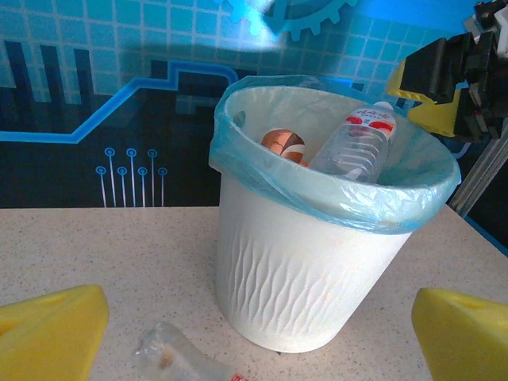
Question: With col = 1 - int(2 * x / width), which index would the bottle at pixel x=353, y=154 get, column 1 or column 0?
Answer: Column 0.

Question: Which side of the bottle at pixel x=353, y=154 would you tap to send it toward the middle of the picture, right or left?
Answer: Right.

